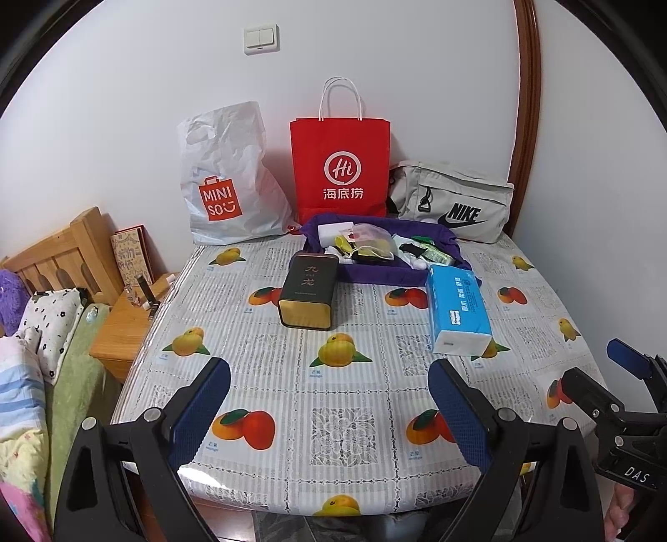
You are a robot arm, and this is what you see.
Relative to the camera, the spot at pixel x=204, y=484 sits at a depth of 213 mm.
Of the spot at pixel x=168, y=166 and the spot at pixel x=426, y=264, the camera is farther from the spot at pixel x=168, y=166.
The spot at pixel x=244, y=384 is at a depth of 326 mm.
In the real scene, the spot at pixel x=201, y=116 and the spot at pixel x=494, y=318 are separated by 677 mm, point to point.
